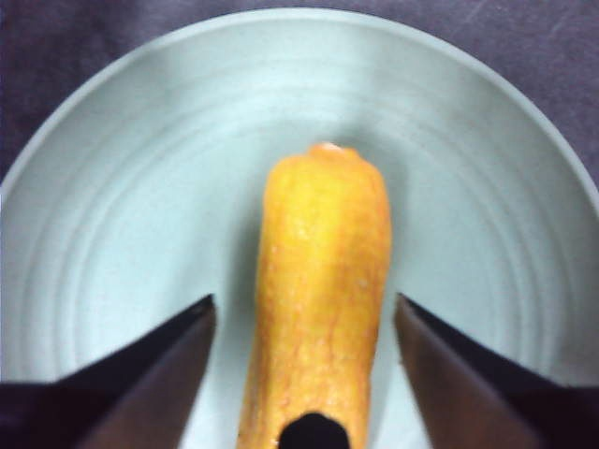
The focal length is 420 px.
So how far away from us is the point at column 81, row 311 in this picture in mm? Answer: It's 148mm away.
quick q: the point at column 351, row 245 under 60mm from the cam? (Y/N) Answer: N
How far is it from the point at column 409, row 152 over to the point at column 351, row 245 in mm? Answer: I get 53mm.
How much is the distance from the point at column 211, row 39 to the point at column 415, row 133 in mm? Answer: ~73mm
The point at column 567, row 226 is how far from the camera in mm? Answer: Roughly 134mm from the viewpoint.
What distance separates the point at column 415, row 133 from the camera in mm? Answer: 145mm from the camera.
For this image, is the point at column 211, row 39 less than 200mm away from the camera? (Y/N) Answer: Y
